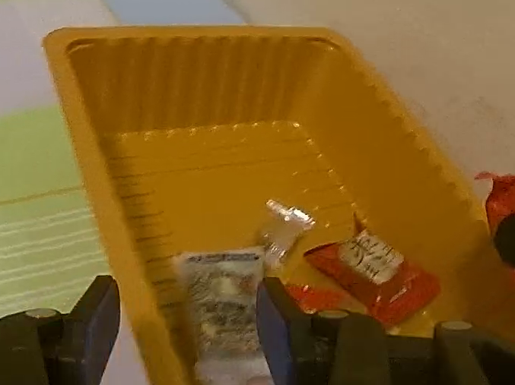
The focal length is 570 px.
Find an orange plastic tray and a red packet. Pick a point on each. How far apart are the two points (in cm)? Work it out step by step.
Orange plastic tray: pixel (191, 124), depth ≈ 38.0 cm
Red packet: pixel (394, 288), depth ≈ 28.3 cm
Offset in the image plane ≈ 14.1 cm
Depth offset = 38.0 - 28.3 = 9.7 cm
Total distance = sqrt(offset in the image plane^2 + depth offset^2) = sqrt(14.1^2 + 9.7^2) = 17.1 cm
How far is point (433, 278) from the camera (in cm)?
29.6
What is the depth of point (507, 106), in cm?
31.1
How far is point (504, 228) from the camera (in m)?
0.185
